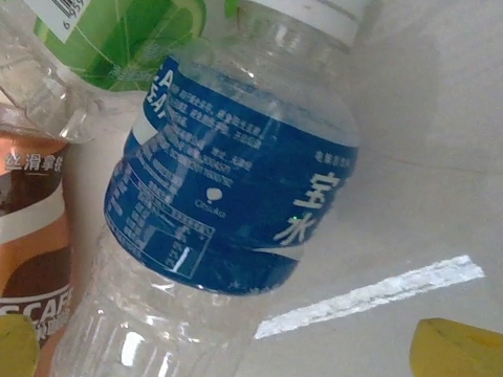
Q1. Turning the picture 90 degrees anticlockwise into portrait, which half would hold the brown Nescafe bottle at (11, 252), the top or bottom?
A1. Bottom.

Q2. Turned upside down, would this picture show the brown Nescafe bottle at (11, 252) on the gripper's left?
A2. No.

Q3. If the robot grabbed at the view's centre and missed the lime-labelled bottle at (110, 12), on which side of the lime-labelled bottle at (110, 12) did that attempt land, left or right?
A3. Right.

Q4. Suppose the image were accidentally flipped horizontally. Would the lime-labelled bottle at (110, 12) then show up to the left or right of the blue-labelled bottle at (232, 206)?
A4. Right.

